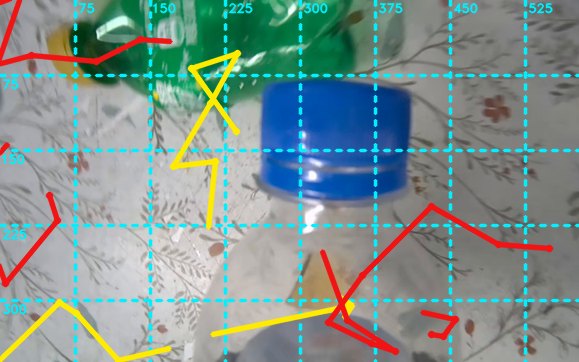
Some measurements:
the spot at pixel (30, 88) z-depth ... 0.214 m.
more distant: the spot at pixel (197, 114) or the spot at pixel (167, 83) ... The spot at pixel (197, 114).
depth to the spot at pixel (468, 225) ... 0.158 m.
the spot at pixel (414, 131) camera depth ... 0.165 m.
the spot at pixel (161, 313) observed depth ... 0.196 m.
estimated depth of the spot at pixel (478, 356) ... 0.156 m.
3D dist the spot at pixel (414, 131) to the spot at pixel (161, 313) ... 0.187 m.
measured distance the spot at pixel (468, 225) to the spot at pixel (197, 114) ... 0.171 m.
